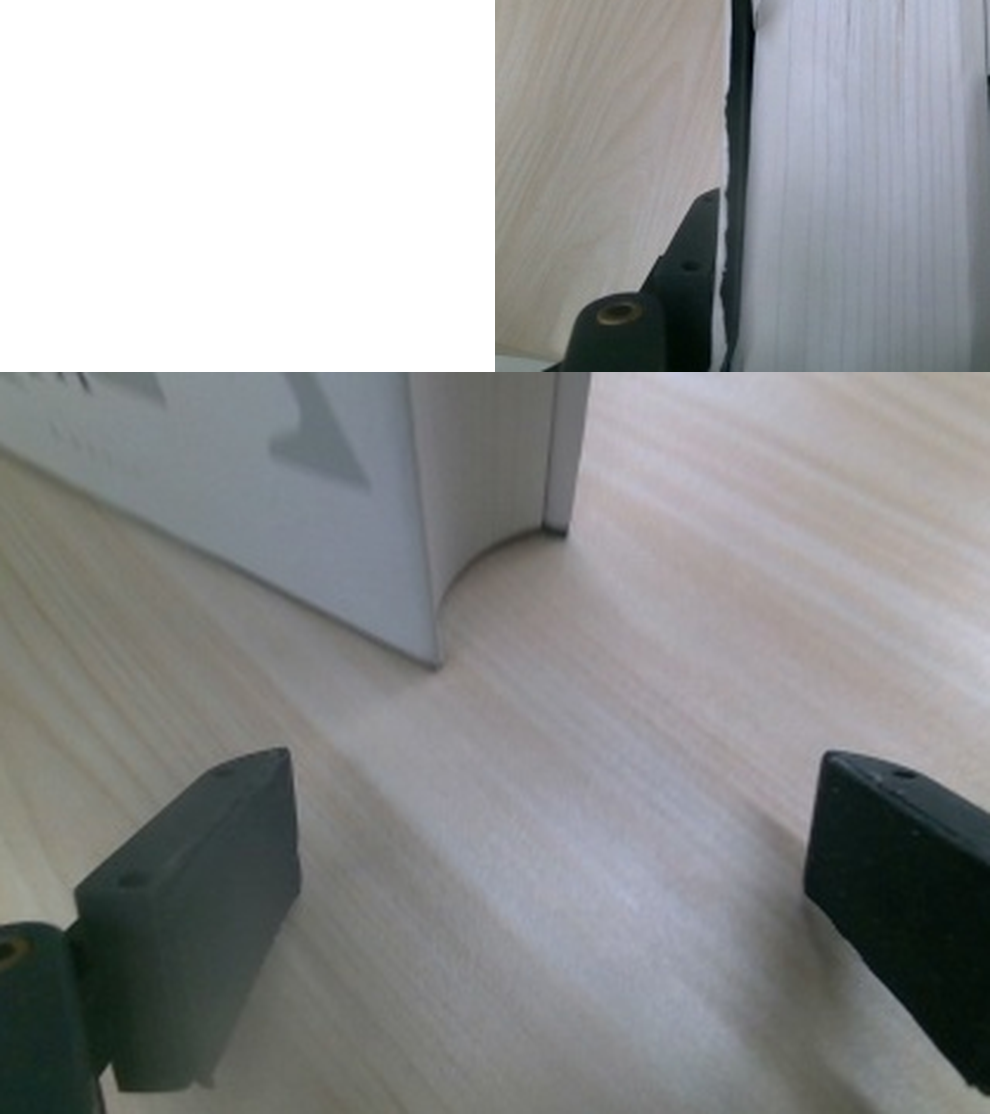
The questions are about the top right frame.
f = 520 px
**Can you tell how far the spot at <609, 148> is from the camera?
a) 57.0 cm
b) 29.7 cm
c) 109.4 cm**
b)

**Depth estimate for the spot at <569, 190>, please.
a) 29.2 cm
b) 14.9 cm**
a)

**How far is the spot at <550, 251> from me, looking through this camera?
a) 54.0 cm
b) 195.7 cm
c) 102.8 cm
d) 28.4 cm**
d)

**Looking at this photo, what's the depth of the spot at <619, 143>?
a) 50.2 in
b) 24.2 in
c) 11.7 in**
c)

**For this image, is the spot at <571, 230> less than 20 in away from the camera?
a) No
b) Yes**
b)

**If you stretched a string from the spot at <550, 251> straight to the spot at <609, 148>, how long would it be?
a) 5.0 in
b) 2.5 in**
b)

